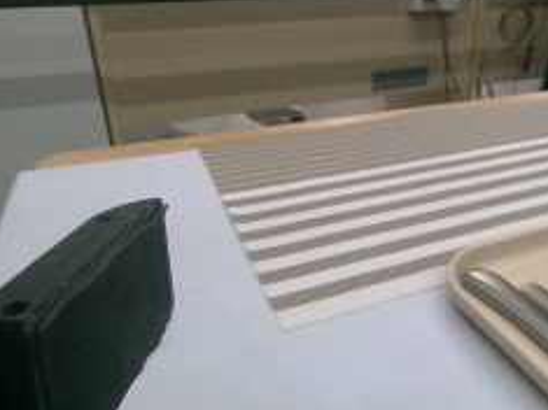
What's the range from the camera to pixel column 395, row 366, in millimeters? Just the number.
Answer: 208
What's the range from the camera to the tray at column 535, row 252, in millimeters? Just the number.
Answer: 267
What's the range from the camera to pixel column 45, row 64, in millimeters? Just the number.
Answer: 1299
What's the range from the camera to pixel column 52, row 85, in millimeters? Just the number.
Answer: 1324
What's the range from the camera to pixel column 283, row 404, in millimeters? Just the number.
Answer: 197
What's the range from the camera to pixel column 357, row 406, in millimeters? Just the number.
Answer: 193
